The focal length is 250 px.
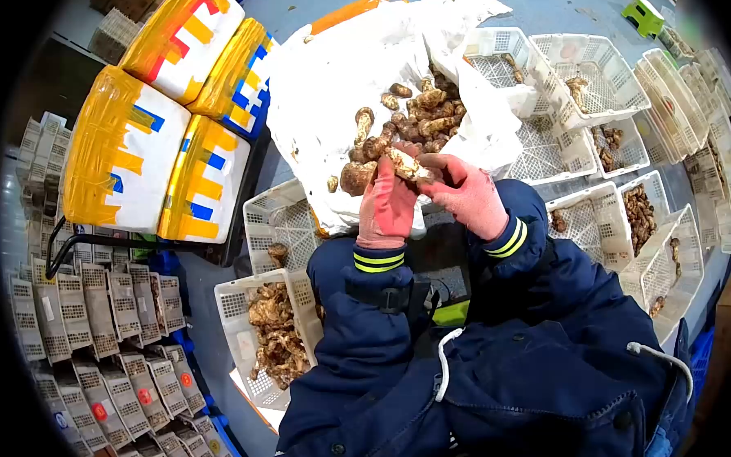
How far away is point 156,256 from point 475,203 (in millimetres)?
1658

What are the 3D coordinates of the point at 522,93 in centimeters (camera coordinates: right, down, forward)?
(54.2, -47.2, 65.2)

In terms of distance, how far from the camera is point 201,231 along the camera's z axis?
0.761m

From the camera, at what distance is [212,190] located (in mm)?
796

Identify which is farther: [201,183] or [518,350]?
[201,183]

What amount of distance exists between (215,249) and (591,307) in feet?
3.697

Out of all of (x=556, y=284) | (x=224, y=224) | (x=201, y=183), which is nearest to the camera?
(x=556, y=284)

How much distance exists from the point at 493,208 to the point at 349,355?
262 mm

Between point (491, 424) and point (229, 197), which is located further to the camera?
point (229, 197)

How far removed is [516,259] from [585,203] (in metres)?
0.812

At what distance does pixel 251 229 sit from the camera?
3.102 feet

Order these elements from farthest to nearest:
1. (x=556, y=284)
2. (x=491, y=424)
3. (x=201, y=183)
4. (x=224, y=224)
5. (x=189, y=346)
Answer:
(x=189, y=346) > (x=224, y=224) > (x=201, y=183) > (x=556, y=284) > (x=491, y=424)

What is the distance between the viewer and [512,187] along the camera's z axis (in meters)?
0.377

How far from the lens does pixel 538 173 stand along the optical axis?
774mm

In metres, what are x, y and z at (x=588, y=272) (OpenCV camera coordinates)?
(0.311, 0.065, 0.244)

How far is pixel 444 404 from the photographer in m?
0.175

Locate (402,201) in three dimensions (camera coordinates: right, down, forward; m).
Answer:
(0.053, -0.039, 0.360)

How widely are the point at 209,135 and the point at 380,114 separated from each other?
60.0 centimetres

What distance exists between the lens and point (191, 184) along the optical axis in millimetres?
692

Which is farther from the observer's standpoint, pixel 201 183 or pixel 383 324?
pixel 201 183

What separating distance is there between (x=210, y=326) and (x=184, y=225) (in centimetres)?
76.8

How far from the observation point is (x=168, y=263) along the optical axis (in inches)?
45.34

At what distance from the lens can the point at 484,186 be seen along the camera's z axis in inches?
10.65
